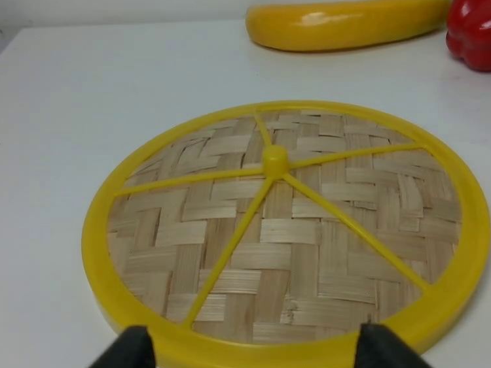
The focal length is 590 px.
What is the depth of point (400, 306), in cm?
26.4
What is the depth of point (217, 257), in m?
0.288
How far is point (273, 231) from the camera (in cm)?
29.5
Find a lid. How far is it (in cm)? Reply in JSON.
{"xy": [287, 224], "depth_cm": 29.6}
